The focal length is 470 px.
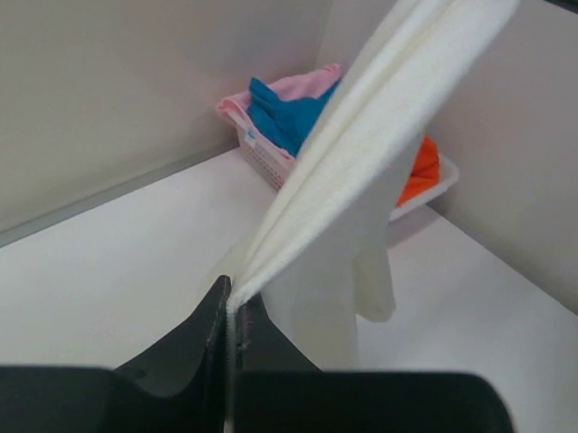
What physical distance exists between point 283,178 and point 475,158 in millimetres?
326

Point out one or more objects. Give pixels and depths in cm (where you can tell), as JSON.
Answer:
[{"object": "orange-red shirt", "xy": [421, 169]}, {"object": "pink shirt", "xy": [290, 87], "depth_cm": 88.6}, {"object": "blue shirt", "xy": [284, 115], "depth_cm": 84.0}, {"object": "white tray", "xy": [263, 159], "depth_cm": 79.2}]

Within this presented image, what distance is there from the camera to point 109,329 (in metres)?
0.579

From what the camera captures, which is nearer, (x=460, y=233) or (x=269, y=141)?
(x=269, y=141)

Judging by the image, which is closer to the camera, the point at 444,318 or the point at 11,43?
the point at 11,43

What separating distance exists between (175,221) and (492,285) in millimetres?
517

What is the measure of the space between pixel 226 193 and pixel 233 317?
0.700 meters

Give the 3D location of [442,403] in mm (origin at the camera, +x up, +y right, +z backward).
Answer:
(-13, 11, -33)

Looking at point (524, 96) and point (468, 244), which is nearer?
point (524, 96)

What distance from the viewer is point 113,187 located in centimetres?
75.7

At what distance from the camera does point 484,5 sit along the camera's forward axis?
8.32 inches

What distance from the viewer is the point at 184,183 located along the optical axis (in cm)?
79.6

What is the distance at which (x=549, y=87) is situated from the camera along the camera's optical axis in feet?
2.272

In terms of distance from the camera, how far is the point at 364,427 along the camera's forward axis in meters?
0.031

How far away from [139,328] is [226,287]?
50.6cm

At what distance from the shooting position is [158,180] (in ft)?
2.593

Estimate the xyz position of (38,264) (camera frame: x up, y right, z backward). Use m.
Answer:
(-0.067, -0.347, -0.624)

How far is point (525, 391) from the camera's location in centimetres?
64.7
